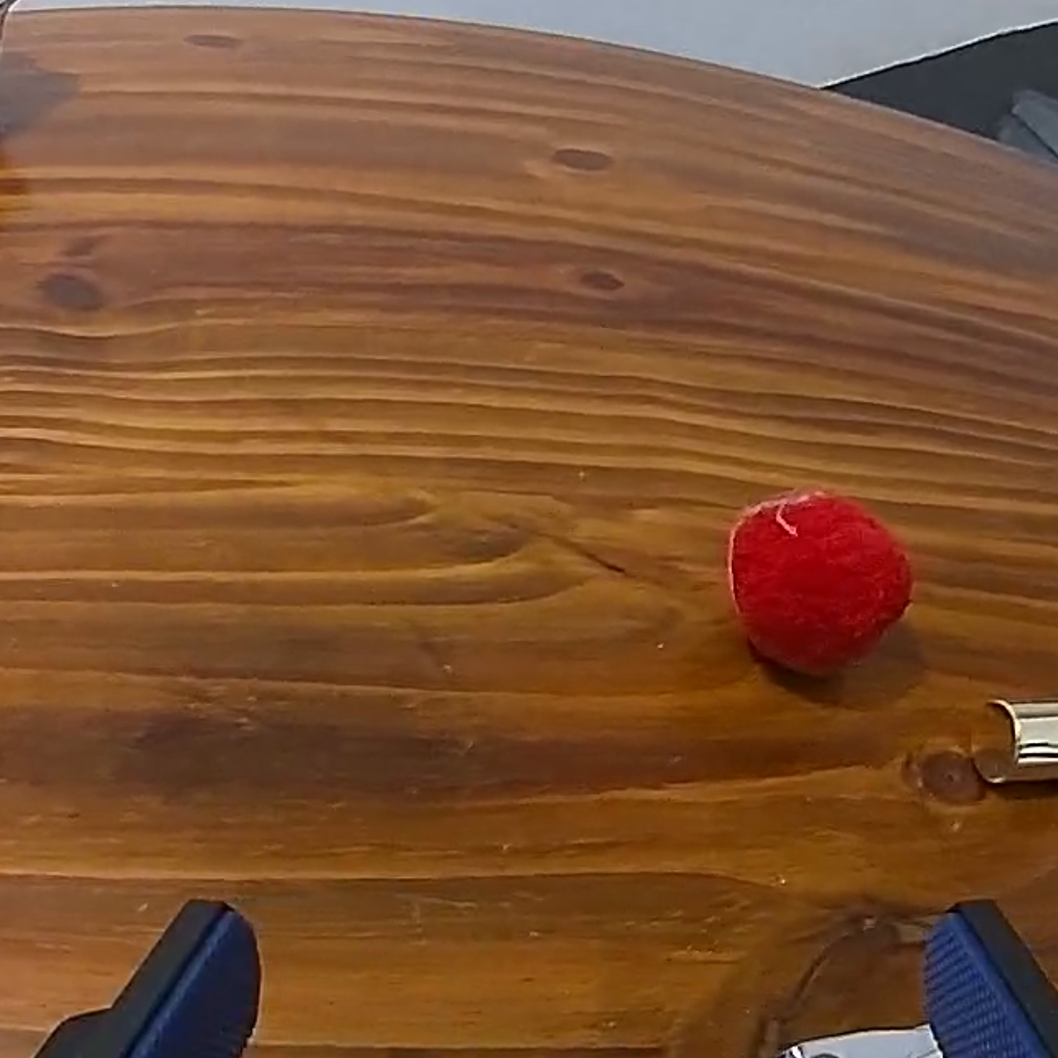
If the right half of the photo were blacked out, could you still see the red fuzzy ball?
[A] yes [B] no
Answer:
B
To set a sponge in the opposite half of the image from the red fuzzy ball, should the robot put it in the right or left half?
[A] right [B] left
Answer:
B
